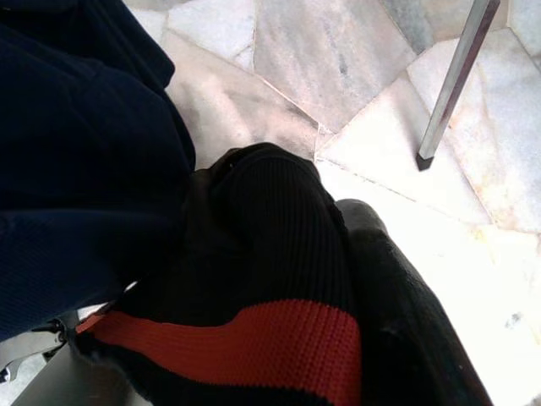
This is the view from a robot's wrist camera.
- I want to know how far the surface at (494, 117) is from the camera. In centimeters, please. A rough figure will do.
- 68 centimeters from the camera.
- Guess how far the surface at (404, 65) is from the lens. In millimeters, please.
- The surface at (404, 65) sits about 667 millimeters away.
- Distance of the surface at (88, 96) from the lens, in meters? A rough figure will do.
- Close to 0.10 meters.
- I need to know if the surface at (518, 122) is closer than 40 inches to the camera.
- Yes
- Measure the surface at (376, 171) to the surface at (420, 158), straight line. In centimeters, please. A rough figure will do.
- About 9 centimeters, straight-line.
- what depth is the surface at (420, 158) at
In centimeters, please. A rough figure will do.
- Somewhere near 66 centimeters.
